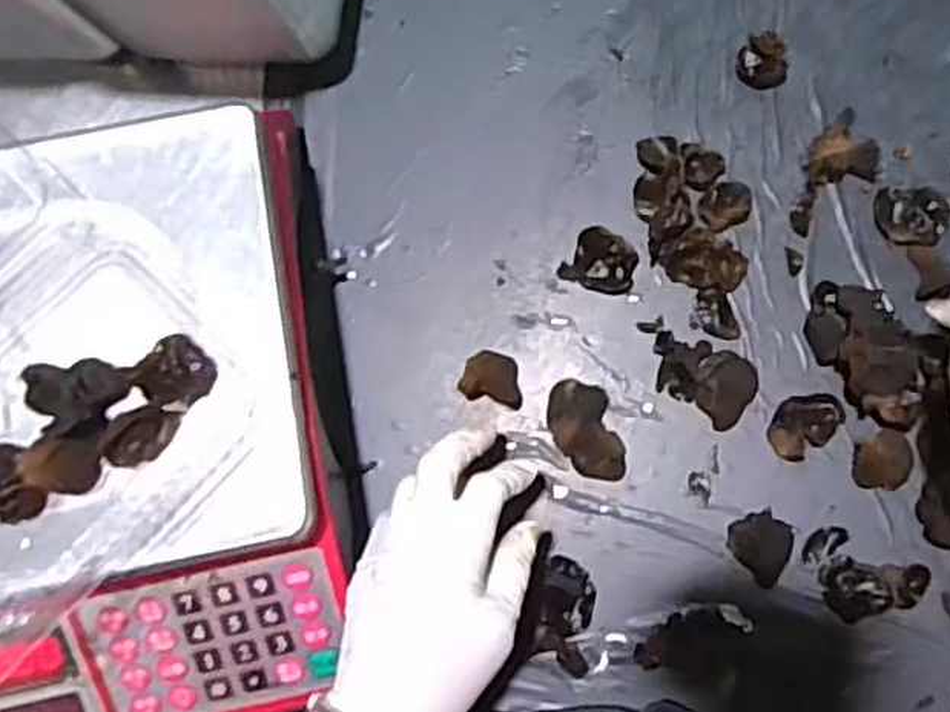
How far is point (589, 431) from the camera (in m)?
0.52
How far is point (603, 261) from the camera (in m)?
0.54
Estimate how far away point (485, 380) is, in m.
0.51
